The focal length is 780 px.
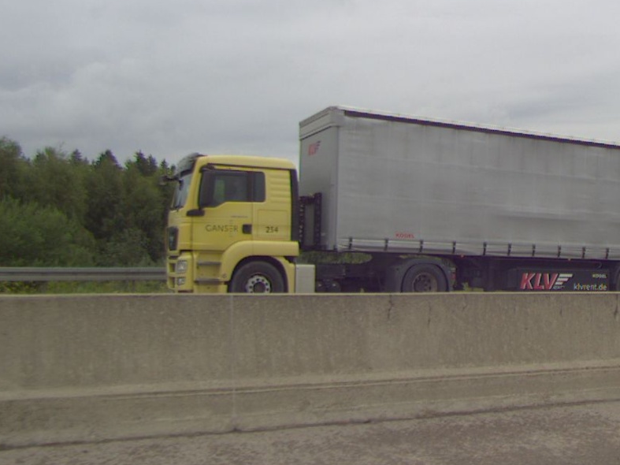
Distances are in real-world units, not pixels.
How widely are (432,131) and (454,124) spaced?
627mm

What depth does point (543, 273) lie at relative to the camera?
18.7m

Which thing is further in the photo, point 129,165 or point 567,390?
point 129,165

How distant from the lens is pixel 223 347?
595 centimetres

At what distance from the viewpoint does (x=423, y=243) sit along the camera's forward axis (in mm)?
16782

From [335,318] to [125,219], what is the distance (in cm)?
5049

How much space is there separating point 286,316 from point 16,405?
183 cm

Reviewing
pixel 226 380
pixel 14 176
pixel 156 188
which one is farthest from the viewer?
pixel 156 188

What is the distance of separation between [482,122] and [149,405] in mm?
13052

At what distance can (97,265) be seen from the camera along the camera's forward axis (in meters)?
11.5

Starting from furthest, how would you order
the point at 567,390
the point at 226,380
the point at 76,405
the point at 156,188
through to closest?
the point at 156,188, the point at 567,390, the point at 226,380, the point at 76,405

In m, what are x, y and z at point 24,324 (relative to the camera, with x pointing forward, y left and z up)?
(5.61, 1.82, -0.59)

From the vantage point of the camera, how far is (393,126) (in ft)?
54.6

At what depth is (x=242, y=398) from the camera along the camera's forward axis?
5824mm

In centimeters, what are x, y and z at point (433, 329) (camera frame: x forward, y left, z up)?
(635, -102, -77)

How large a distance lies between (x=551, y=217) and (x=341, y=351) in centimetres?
1284

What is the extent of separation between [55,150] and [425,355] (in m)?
51.8

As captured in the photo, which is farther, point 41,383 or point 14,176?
point 14,176

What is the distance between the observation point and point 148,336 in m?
5.82

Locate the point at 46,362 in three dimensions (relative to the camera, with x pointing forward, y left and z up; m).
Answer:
(5.61, 1.70, -0.83)

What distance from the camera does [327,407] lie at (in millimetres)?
5956

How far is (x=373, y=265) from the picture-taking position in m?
16.5

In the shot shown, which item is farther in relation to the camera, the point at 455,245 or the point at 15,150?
the point at 15,150
